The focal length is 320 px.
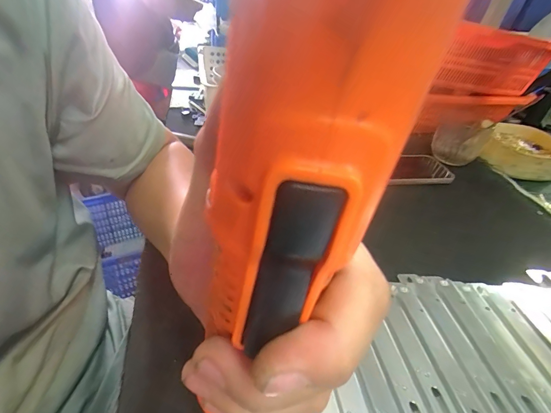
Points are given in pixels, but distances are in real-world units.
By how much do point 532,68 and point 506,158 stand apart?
0.20 metres

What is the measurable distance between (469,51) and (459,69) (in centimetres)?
4.4

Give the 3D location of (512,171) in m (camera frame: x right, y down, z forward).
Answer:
(0.429, -0.063, 0.640)

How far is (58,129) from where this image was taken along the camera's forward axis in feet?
0.74

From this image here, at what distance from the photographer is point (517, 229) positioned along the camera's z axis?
1.931ft

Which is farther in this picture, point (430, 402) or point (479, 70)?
point (479, 70)

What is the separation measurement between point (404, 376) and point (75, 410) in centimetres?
28.8

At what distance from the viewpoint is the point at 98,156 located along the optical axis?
247mm

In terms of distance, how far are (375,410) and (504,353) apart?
148 mm

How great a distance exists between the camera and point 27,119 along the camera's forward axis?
0.19 meters

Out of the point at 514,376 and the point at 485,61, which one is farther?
the point at 485,61

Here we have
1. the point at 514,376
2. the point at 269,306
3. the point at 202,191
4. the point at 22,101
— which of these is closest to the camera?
the point at 269,306

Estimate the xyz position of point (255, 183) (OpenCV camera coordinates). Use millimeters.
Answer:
(-5, -5, 71)

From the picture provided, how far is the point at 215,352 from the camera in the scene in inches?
4.23

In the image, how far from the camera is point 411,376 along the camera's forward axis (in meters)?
0.29

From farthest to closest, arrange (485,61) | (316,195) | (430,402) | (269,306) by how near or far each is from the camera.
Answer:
1. (485,61)
2. (430,402)
3. (269,306)
4. (316,195)

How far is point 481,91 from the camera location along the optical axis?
667mm

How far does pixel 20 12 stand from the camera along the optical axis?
166 mm

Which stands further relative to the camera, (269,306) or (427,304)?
(427,304)

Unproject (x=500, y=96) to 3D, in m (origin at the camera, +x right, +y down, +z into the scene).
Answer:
(0.441, -0.219, 0.689)

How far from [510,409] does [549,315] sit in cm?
14.2

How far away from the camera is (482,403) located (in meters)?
0.28

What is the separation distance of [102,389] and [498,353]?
0.38 m
